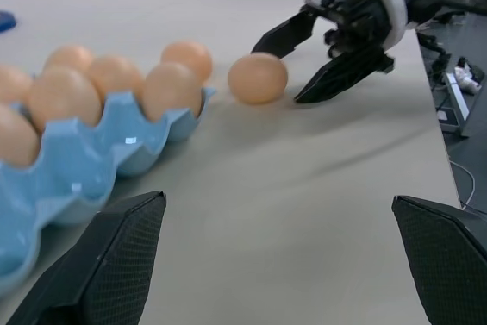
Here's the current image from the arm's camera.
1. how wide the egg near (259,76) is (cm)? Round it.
Approximately 5 cm.
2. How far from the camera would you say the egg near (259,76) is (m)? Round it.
Roughly 0.29 m.
